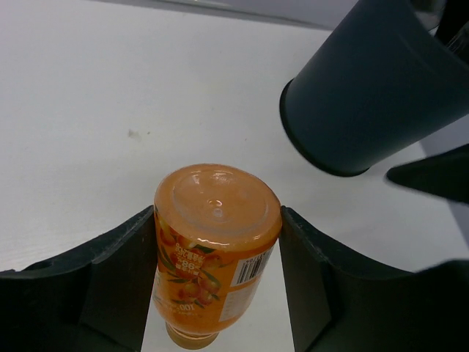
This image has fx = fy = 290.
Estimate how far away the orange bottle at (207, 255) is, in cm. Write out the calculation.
Actual size ~ 5.0 cm
Opposite edges: (158, 255), (268, 257)
Size in the image = sqrt((268 - 158)**2 + (257 - 255)**2) = 110 px
Distance = focal length * actual size / size in the image = 290 * 5.0 / 110 = 13.2 cm
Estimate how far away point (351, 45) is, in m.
0.36
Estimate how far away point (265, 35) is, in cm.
62.1
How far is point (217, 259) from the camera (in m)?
0.12
